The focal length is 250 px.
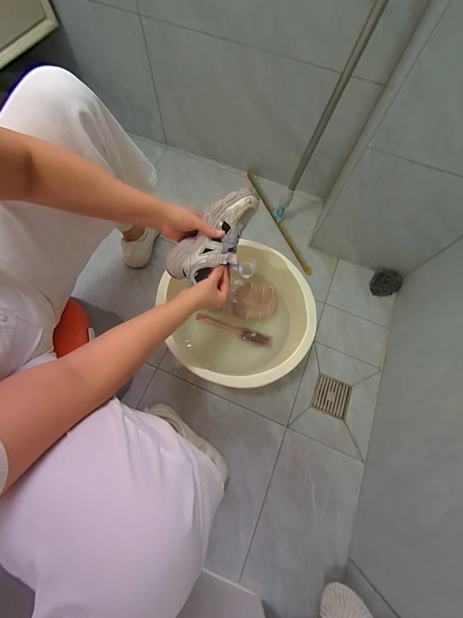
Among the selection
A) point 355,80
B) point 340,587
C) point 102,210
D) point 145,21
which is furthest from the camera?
point 145,21

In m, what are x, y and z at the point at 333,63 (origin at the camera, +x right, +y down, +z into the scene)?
(0.268, -0.642, 0.647)

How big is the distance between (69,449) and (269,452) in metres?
0.538

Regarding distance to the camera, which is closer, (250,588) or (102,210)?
(102,210)

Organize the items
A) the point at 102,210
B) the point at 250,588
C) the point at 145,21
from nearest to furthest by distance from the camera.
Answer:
the point at 102,210 < the point at 250,588 < the point at 145,21

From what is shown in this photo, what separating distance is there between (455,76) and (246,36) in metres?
0.549

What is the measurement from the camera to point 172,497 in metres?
0.232

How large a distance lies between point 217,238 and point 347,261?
582mm

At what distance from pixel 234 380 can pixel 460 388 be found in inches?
17.35

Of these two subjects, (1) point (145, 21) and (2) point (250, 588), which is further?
(1) point (145, 21)

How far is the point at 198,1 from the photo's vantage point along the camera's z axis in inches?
26.13

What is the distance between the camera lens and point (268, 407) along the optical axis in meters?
0.694

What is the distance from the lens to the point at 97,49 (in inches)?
33.81

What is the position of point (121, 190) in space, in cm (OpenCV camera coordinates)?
(-18.8, -20.1, 42.2)

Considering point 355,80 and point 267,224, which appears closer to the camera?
point 355,80

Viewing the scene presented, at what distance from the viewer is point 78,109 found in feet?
1.301

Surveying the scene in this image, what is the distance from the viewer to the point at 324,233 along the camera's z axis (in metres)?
0.823

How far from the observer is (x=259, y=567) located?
57.2cm

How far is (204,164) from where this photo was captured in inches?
41.40

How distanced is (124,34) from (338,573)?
1614 mm

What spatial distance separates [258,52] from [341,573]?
1.331 metres

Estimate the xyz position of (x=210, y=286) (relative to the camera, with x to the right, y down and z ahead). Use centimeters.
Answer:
(-4.2, -4.6, 49.8)

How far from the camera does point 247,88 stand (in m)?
0.793
